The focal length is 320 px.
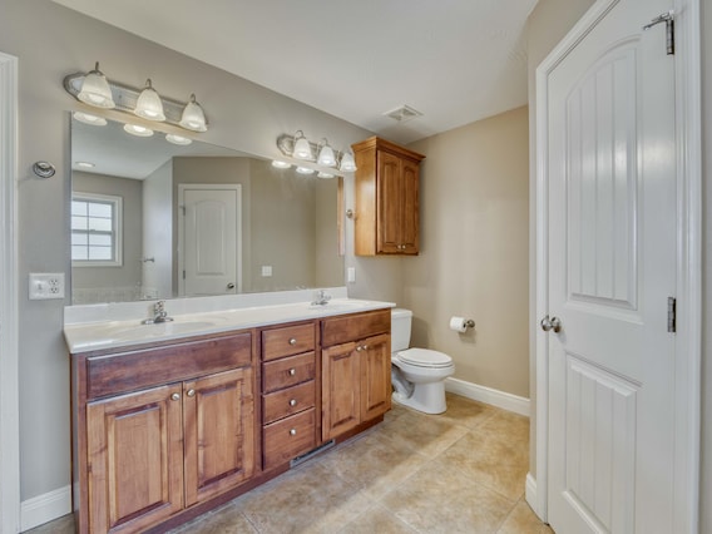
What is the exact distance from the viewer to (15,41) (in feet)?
4.86

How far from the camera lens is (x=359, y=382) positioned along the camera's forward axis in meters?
2.14

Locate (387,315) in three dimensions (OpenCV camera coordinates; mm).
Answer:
(242, 357, 2372)

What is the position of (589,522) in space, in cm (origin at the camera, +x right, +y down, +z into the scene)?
(85, 93, 115)

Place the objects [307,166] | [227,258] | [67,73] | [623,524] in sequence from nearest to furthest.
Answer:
[623,524] < [67,73] < [227,258] < [307,166]

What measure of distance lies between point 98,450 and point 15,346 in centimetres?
67

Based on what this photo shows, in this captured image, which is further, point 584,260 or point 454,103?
point 454,103

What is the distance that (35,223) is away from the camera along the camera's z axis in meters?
1.53

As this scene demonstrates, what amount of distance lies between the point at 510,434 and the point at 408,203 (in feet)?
6.66

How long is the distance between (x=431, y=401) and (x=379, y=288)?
3.58 feet

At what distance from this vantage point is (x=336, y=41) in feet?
6.00

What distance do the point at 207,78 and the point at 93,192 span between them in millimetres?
950

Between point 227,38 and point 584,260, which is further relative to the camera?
point 227,38

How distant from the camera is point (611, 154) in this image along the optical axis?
1062mm

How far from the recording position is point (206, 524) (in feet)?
4.85

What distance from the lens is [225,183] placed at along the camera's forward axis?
7.07ft

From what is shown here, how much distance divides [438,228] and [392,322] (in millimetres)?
1002

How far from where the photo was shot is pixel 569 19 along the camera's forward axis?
129 cm

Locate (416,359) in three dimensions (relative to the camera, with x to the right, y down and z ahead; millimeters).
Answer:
(492, 736, 2559)

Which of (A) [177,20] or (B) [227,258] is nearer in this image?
(A) [177,20]

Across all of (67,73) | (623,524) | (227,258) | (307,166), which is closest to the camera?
(623,524)

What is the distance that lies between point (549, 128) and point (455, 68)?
0.95 meters

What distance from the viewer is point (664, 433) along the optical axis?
2.83 ft
